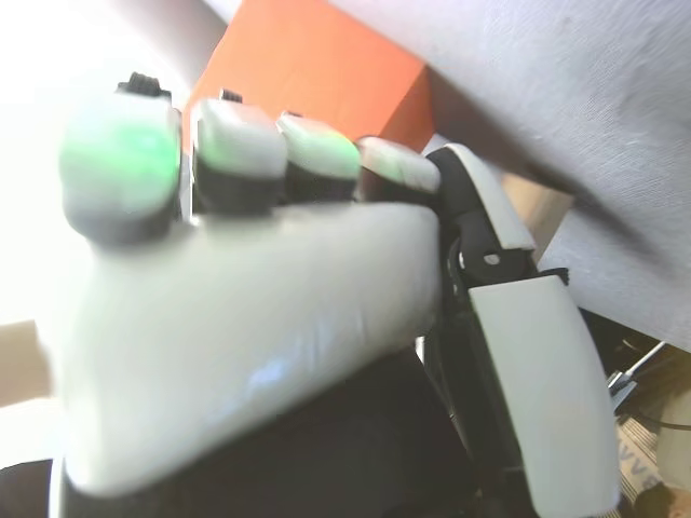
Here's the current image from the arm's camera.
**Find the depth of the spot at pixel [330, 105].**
Looks like 6.1 in.

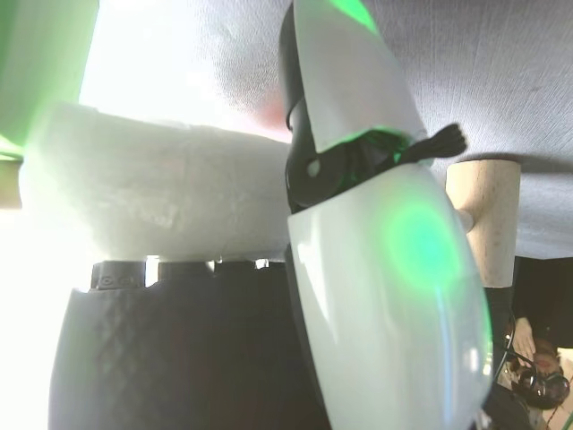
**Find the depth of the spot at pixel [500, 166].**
Looks like 5.9 in.

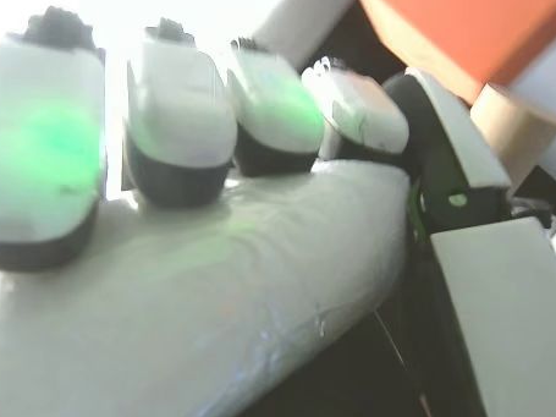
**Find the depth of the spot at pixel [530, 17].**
Looks like 7.2 in.

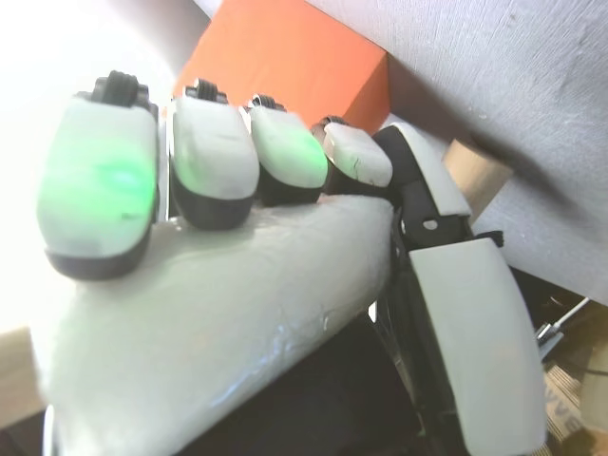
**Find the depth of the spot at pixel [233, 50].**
Looks like 6.4 in.

